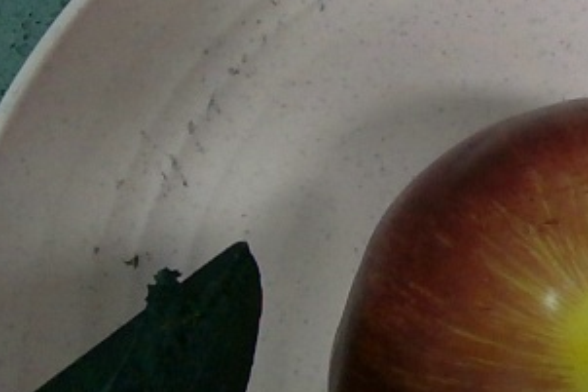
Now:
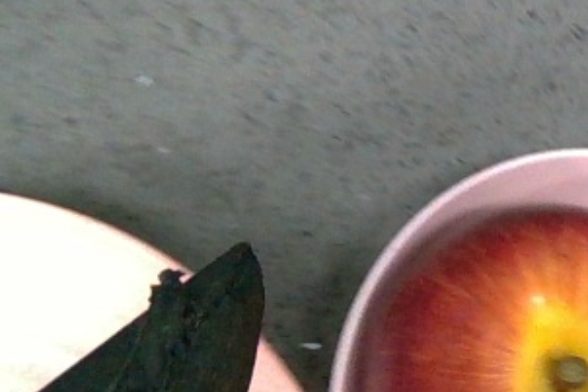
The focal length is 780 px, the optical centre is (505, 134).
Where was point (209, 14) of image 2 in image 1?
out of view
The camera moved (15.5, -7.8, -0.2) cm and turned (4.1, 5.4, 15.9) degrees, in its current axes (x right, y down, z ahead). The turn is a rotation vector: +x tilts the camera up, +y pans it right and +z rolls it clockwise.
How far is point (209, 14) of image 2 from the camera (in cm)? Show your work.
Match in image 1: out of view, so can't triangulate
Depth by eye ~ 23.7 cm
